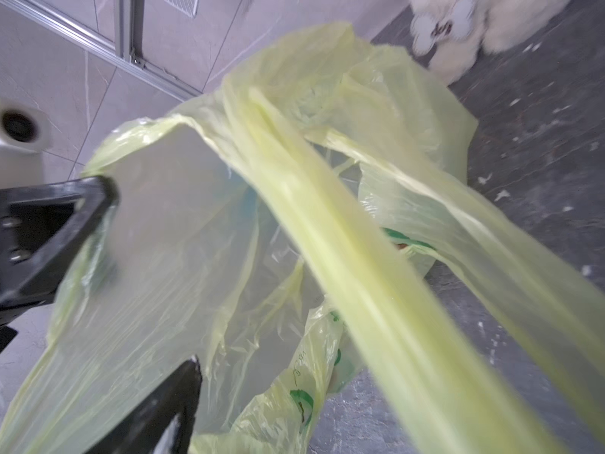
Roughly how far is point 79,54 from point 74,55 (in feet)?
0.033

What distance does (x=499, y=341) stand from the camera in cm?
20.3

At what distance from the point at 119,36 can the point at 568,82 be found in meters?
0.815

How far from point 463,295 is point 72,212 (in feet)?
1.020

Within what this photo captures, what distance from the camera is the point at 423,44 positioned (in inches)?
10.16

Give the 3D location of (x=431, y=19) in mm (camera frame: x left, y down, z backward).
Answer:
(-127, -189, -245)

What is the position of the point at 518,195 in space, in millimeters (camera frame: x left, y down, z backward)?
(-191, -26, -220)

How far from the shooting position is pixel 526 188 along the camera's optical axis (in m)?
0.217

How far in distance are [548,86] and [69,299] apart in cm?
40.2

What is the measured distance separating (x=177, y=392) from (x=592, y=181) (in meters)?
0.287

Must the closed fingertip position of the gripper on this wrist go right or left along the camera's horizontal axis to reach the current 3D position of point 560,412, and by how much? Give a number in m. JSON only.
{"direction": "right", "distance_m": 0.171}

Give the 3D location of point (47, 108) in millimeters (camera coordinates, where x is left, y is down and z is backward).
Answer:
(573, -249, -585)

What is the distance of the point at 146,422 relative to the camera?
0.220 feet

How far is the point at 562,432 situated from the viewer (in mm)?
164

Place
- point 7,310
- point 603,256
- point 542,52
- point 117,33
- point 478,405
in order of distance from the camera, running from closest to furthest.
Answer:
point 478,405, point 7,310, point 603,256, point 542,52, point 117,33

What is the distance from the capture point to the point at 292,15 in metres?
0.507

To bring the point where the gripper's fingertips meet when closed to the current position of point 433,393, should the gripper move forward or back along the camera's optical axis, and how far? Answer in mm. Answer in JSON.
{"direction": "back", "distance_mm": 30}

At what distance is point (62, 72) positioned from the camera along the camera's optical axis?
608 mm

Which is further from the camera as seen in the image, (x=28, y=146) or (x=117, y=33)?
(x=117, y=33)

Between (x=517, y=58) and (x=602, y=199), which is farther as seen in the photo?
(x=517, y=58)

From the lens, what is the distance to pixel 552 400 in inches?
6.74

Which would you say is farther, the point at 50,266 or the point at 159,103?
the point at 159,103

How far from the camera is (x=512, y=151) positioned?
0.765ft

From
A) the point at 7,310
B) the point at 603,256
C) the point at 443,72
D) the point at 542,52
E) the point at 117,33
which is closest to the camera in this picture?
the point at 7,310

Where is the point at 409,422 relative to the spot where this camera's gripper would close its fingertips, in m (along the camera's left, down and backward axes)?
(-0.026, -0.002, 0.028)

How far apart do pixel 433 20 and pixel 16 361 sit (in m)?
0.854

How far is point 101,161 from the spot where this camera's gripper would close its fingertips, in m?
0.163
